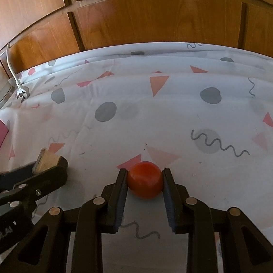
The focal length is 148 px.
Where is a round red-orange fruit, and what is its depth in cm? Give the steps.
Position in the image: (145, 182)
Edges: (133, 165), (158, 193)
Span in the image = √((158 - 133)² + (193 - 165)²) = 38 px
Real span ≈ 2.9 cm
Depth = focal length × real span / span in the image = 148 × 2.9 / 38 = 11.3 cm
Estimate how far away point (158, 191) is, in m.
0.108
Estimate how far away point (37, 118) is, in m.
0.199
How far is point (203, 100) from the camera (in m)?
0.177
